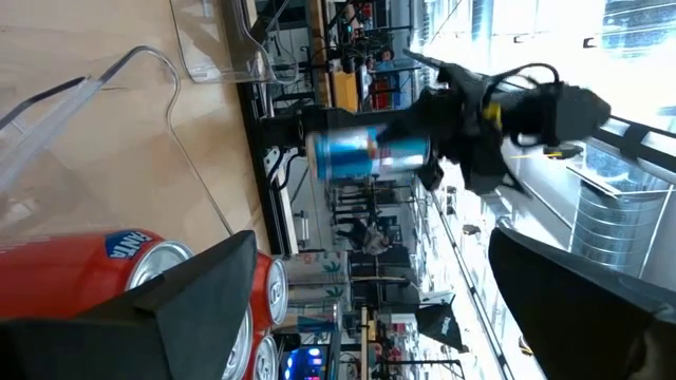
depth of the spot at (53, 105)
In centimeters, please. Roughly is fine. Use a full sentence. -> Seen from the camera, the spot at (53, 105) lies at a depth of 22 cm.
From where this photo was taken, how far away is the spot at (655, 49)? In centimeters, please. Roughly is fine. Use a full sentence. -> From where the picture was taken, the spot at (655, 49) is about 206 cm away.
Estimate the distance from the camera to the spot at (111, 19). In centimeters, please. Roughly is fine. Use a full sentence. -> The camera sees the spot at (111, 19) at a depth of 26 cm.
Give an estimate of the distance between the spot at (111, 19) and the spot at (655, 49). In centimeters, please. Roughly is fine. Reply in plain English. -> Straight-line distance, the spot at (111, 19) to the spot at (655, 49): 285 cm.
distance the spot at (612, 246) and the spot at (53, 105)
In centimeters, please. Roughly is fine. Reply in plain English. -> Straight-line distance, the spot at (612, 246) to the spot at (53, 105): 273 cm.
